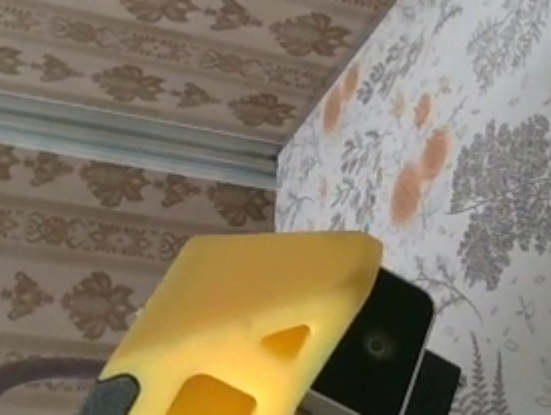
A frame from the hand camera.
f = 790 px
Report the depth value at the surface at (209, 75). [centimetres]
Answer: 75.8 centimetres
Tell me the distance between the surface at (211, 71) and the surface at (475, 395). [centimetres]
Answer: 45.4 centimetres
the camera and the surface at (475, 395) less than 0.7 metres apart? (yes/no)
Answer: yes
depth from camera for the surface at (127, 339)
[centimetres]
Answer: 11.3 centimetres
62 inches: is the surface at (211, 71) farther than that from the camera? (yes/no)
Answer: no
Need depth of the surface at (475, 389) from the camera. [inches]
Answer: 15.4 inches
